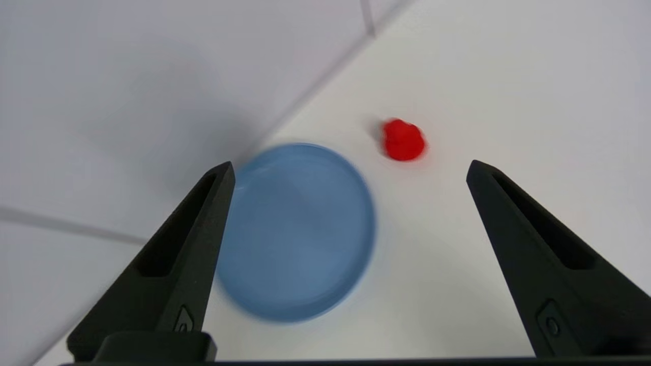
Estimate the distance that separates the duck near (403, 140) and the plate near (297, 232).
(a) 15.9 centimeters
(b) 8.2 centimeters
(a) 15.9 centimeters
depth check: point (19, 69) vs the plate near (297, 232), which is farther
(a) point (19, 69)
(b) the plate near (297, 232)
(b) the plate near (297, 232)
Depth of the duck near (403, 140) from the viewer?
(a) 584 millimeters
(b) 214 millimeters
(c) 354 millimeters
(c) 354 millimeters
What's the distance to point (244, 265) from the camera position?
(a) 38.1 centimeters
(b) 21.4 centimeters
(a) 38.1 centimeters
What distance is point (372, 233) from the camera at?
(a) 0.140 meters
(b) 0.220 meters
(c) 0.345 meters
(c) 0.345 meters
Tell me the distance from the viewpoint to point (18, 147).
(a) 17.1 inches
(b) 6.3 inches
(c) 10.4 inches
(c) 10.4 inches
